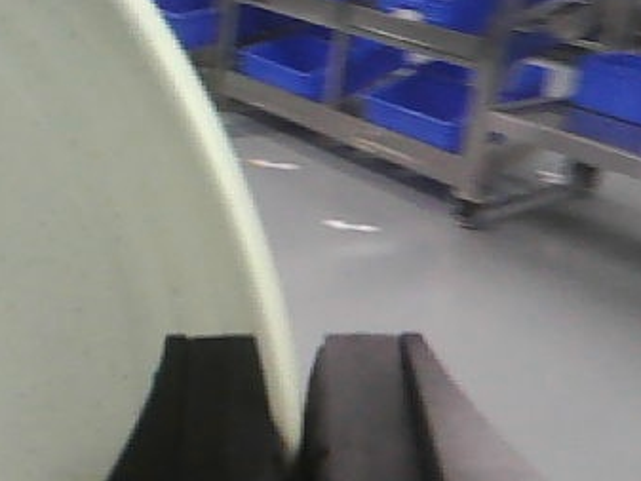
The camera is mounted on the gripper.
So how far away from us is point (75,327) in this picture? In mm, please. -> 138 mm
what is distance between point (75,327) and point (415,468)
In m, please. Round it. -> 0.06 m
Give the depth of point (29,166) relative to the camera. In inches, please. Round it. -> 5 in
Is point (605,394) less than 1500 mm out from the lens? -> no
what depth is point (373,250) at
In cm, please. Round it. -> 268 cm
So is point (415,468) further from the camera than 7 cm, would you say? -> yes
